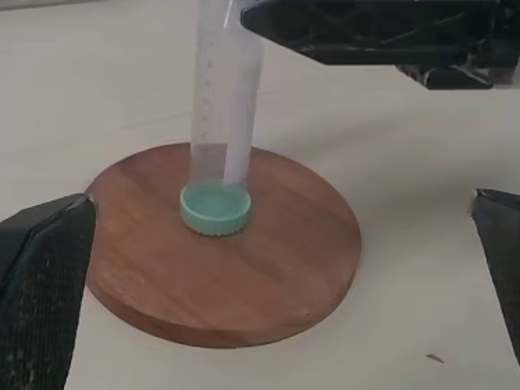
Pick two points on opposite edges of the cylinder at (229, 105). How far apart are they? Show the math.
Physical size ≈ 2.6 cm
Opposite edges: (193, 102), (254, 108)
Apparent size = √((254 − 193)² + (108 − 102)²) = 61 px
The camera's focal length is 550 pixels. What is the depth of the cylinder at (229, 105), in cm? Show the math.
Distance from the camera = focal length × physical size / apparent size = 550 × 2.6 / 61 = 23.4 cm
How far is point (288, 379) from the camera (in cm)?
20.9
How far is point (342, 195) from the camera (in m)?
0.312
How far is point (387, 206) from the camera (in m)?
0.307
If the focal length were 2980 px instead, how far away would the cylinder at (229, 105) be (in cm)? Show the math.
Distance from the camera = focal length × physical size / apparent size = 2980 × 2.6 / 61 = 127.0 cm
